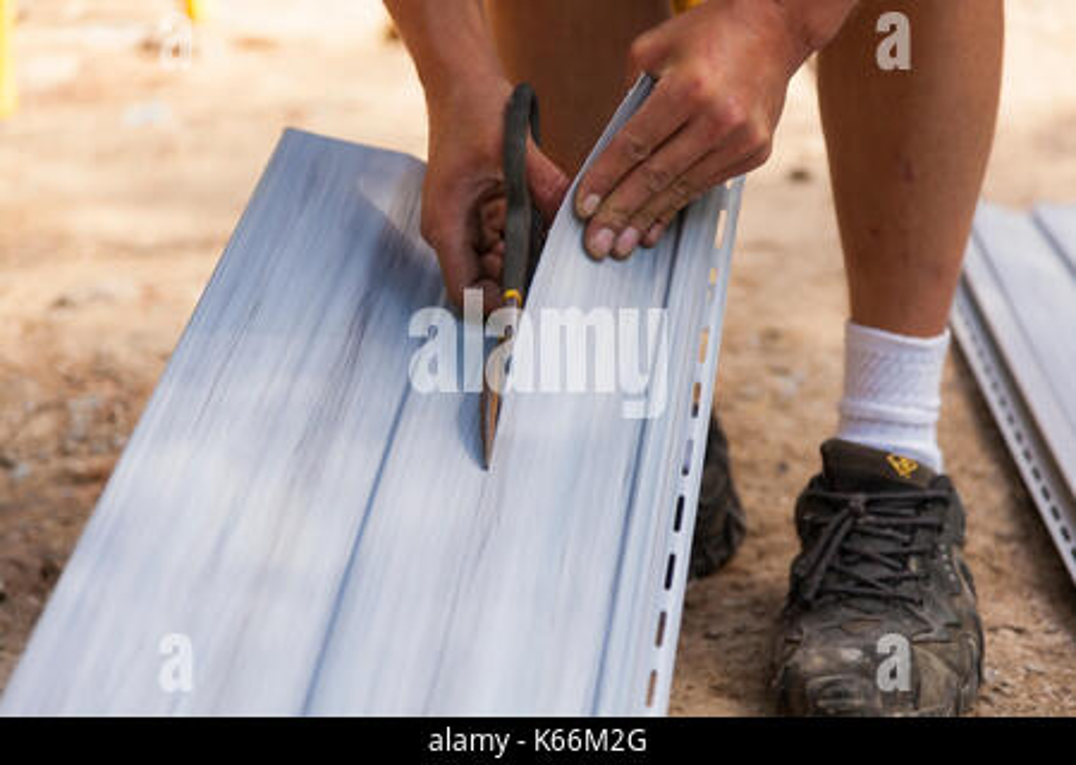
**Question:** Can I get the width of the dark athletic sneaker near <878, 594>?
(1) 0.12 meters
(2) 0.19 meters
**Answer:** 1

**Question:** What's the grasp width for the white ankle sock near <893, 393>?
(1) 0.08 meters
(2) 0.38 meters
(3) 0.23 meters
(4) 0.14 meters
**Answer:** 1

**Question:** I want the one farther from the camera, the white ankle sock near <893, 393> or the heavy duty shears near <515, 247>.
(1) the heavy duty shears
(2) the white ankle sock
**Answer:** 2

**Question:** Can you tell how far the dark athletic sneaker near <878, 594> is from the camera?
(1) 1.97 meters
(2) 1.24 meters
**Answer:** 2

